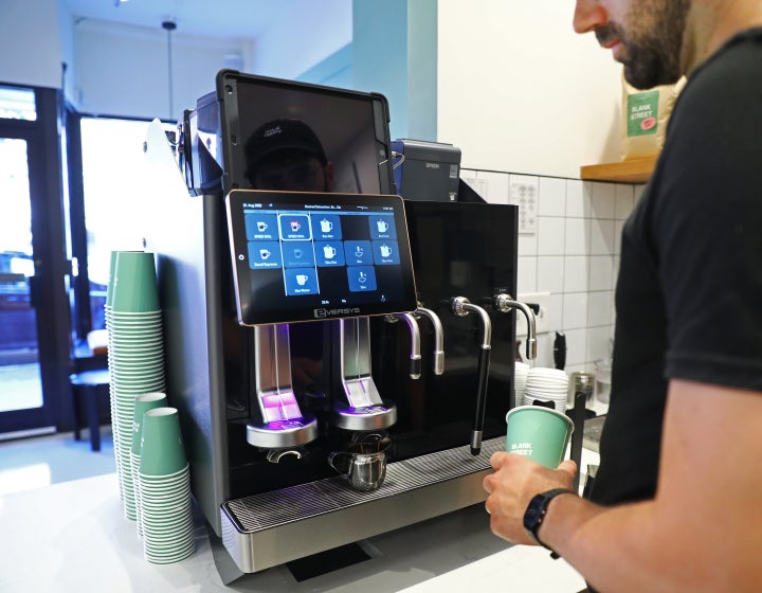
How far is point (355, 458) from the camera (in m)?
0.823
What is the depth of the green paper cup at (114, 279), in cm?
96.1
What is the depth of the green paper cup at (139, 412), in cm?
88.0
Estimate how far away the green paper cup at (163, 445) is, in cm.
83.0
